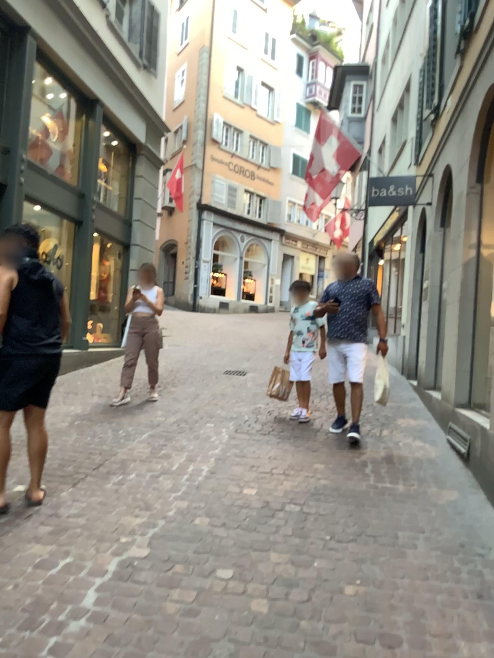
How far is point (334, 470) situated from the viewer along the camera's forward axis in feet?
12.8

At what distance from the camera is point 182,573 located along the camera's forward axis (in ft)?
8.06

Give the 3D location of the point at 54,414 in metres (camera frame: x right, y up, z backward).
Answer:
(-1.75, -0.84, -4.97)

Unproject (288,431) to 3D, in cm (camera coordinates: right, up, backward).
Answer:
(37, -98, -483)

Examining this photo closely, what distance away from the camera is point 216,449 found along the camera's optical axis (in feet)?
13.9

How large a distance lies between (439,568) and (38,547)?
1.93 meters

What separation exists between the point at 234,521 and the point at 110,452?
141 cm

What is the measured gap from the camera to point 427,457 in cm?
424

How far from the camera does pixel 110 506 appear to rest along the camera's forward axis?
3.14 m

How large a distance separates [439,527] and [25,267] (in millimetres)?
2769

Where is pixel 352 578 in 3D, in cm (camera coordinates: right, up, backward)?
(48, -116, -246)

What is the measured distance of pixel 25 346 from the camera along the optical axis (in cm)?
308

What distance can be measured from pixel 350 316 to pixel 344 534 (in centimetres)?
235

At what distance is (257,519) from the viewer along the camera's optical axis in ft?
10.1

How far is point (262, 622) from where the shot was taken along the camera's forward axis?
2123mm

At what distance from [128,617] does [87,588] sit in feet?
0.92

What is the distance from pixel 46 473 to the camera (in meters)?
3.63
